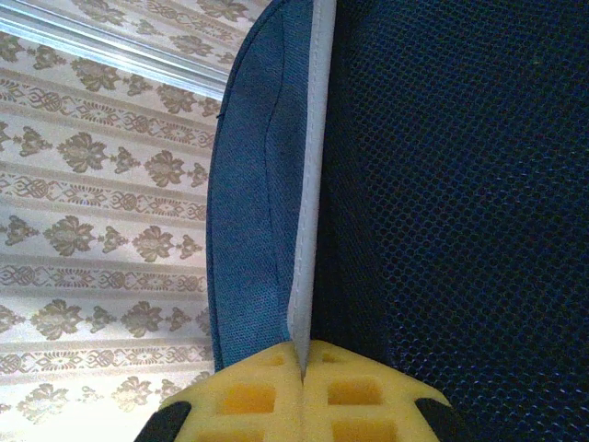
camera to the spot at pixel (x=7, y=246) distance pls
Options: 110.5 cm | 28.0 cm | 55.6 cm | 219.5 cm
55.6 cm
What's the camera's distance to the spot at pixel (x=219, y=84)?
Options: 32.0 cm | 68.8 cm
68.8 cm
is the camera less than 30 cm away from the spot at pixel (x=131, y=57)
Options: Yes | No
No
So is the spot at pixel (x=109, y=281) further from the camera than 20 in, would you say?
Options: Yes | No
Yes
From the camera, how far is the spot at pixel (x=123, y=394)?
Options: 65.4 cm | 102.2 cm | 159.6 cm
65.4 cm
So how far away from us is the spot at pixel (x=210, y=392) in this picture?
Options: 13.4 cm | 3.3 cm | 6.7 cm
6.7 cm
